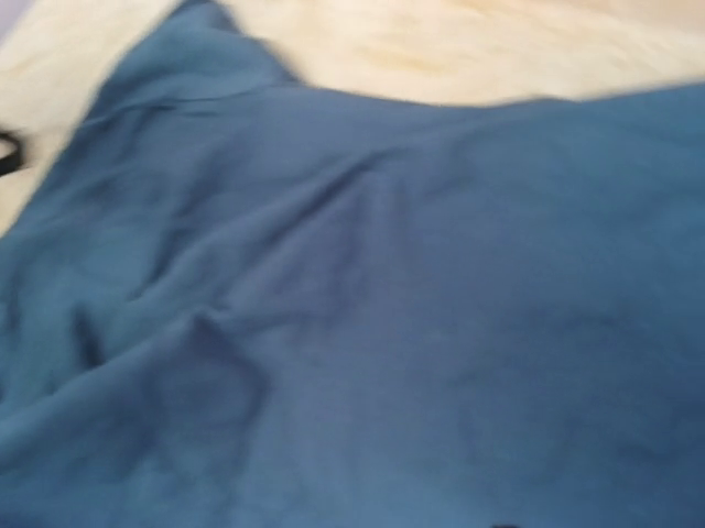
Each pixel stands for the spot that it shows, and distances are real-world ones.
* **Euclidean distance the spot at pixel 289,360 to the spot at pixel 88,184:** 0.207 meters.
* **the spot at pixel 159,454 z distance from camera:** 0.251 meters.
* **more distant: the spot at pixel 255,36 or the spot at pixel 510,491:** The spot at pixel 255,36.
